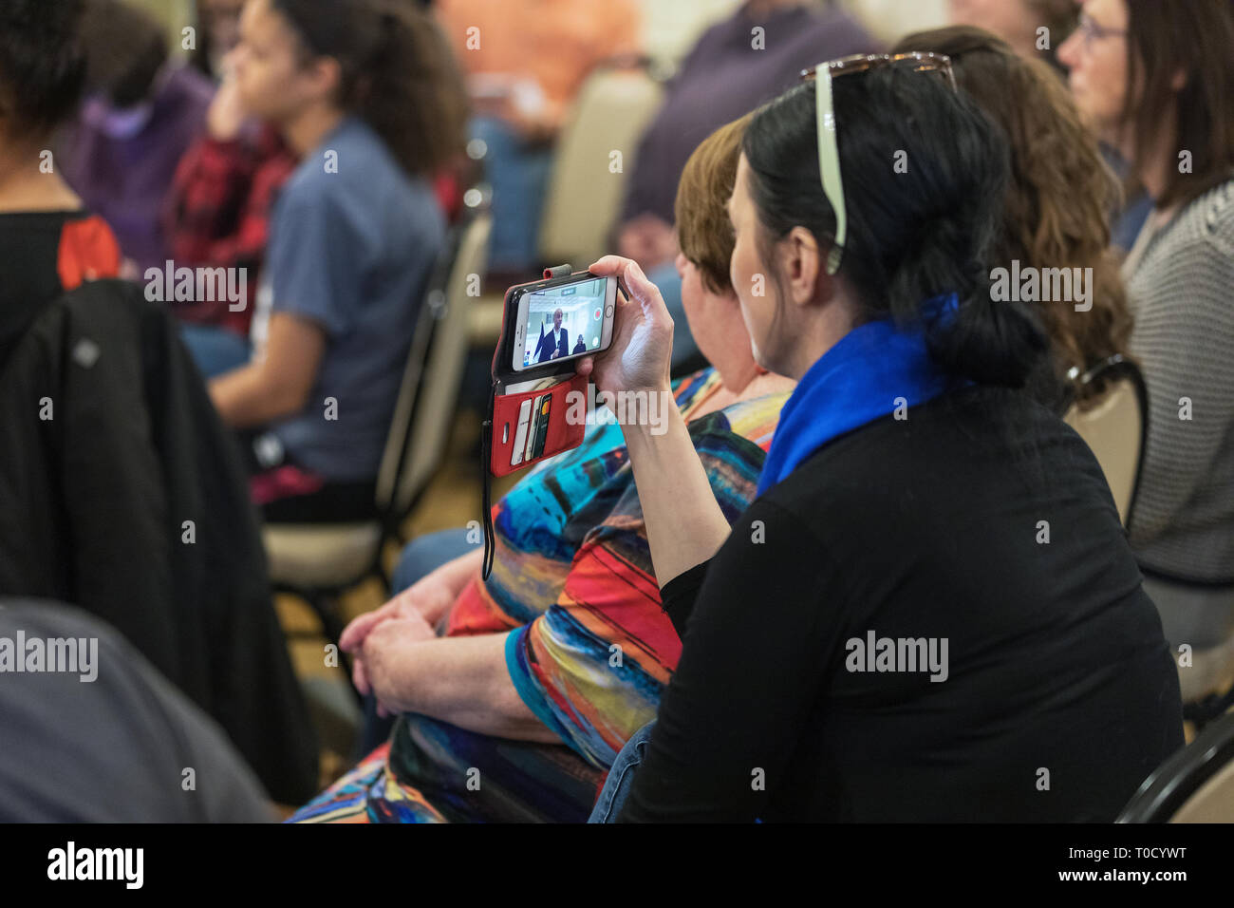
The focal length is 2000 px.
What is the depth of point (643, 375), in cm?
168.2
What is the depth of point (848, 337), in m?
1.614
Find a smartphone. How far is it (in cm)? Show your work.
Pixel: (563, 320)
Edges: (514, 346), (616, 292)
Size in pixels = √((616 − 514)² + (346 − 292)²) = 115 px
Real size ≈ 9.5 cm
Distance from the camera = focal length × real size ÷ size in pixels = 2000 × 9.5 ÷ 115 = 165.2 cm
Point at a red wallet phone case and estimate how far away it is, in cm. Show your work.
Pixel: (529, 413)
Edges: (486, 576), (560, 267)
Size in pixels = √((560 − 486)² + (576 − 267)²) = 318 px
Real size ≈ 26.1 cm
Distance from the camera = focal length × real size ÷ size in pixels = 2000 × 26.1 ÷ 318 = 164.2 cm
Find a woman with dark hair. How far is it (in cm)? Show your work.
Pixel: (888, 500)
Edges: (833, 66), (932, 814)
Size in pixels = √((932 − 833)² + (814 − 66)²) = 755 px
Real size ≈ 59.4 cm
Distance from the camera = focal length × real size ÷ size in pixels = 2000 × 59.4 ÷ 755 = 157.4 cm
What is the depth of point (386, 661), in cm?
200.8
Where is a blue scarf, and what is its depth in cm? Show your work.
Pixel: (856, 388)
Edges: (757, 492), (958, 304)
Size in pixels = √((958 − 757)² + (492 − 304)²) = 275 px
Real size ≈ 21.9 cm
Distance from the camera = focal length × real size ÷ size in pixels = 2000 × 21.9 ÷ 275 = 159.3 cm
